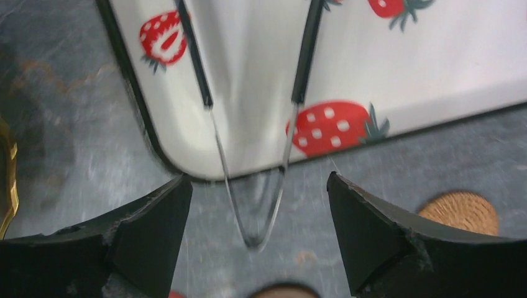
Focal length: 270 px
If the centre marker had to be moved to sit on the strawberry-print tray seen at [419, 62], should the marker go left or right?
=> Right.
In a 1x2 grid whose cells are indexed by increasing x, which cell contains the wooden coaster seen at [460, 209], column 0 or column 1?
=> Column 1.
